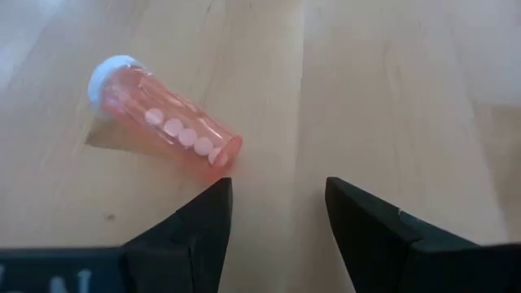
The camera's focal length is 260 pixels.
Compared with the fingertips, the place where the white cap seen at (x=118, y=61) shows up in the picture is higher.
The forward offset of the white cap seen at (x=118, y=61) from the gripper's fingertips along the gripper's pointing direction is 2.0 centimetres.
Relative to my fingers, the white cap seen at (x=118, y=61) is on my left.
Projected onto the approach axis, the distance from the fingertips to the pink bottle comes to 1.9 centimetres.
